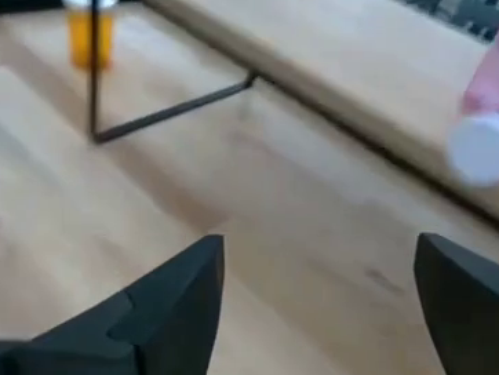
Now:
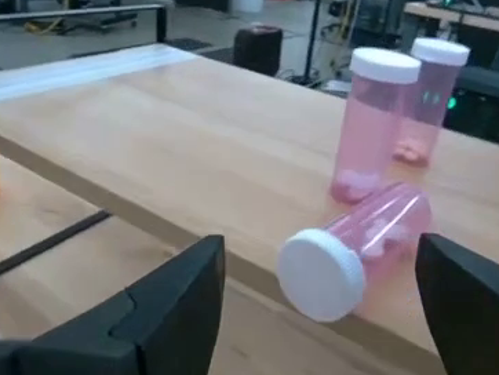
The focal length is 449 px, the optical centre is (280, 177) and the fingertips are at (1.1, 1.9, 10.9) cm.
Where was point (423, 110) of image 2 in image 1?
out of view
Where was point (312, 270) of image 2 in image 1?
[482, 145]
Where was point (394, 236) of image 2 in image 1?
out of view
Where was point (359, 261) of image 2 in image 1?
out of view
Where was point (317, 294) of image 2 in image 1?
[481, 163]
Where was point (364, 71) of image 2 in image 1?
out of view
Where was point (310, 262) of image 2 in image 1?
[481, 138]
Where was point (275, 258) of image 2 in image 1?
[446, 135]
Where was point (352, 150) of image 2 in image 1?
[496, 68]
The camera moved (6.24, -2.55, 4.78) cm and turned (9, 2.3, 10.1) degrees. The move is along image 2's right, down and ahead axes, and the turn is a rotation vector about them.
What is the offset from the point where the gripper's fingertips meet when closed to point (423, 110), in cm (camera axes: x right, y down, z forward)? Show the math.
Match in image 1: out of view, so can't triangulate
Depth by eye ≈ 22.8 cm
Right of the camera = (x - centre x) × depth / focal length = (423 - 280) × 22.8 / 449 = 7.3 cm
Down from the camera = (y - centre y) × depth / focal length = (110 - 177) × 22.8 / 449 = -3.4 cm
From the fingertips = (right, down, depth) - fingertips = (7.3, -3.4, 22.8) - (1.1, 1.9, 10.9) = (6.2, -5.3, 11.9) cm
Between the fingers? no
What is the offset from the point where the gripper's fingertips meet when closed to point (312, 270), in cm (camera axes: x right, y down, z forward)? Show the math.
Match in image 1: (482, 145)
Lens distortion: small
With the camera's turn undone = (482, 145) rotated by (-9, -2.3, -10.1) degrees = (457, 183)
Shift in x = 457 - 312 = 145 px
Pixels from centre = 457 - 280 = 177 px
Depth = (focal length × move right - pixels from centre × move ahead) / shift = (449 × 6.24 - 177 × 4.78) / 145 = (2801.76 - 846.06) / 145 = 1955.7 / 145 = 13.5 cm
Right of the camera = (x - centre x) × depth / focal length = (312 - 280) × 13.5 / 449 = 1.0 cm
Down from the camera = (y - centre y) × depth / focal length = (270 - 177) × 13.5 / 449 = 2.8 cm
From the fingertips = (right, down, depth) - fingertips = (1.0, 2.8, 13.5) - (1.1, 1.9, 10.9) = (-0.1, 0.9, 2.6) cm
Between the fingers? no
